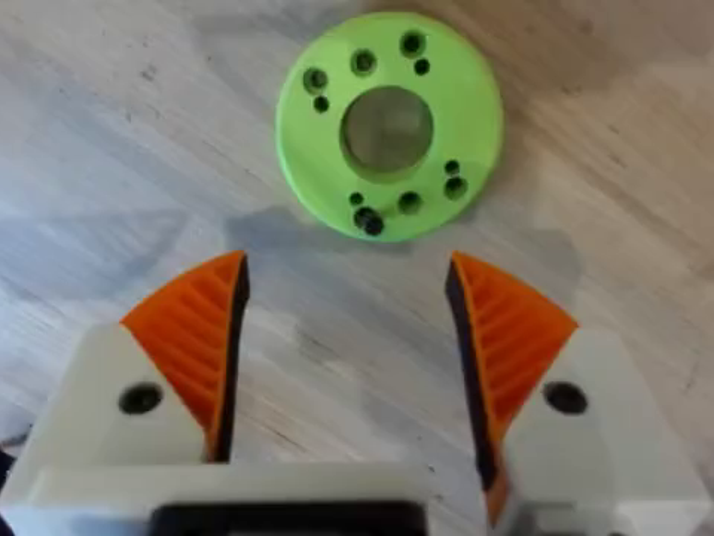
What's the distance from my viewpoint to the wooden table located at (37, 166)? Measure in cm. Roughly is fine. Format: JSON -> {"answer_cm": 24}
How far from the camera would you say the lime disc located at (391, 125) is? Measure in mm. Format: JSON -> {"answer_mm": 227}
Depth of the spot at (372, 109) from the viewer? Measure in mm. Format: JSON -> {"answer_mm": 225}
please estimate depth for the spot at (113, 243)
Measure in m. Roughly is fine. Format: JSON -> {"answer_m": 0.26}
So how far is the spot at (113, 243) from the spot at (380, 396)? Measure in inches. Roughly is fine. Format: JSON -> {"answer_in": 6}
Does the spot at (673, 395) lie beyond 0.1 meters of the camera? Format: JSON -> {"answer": true}
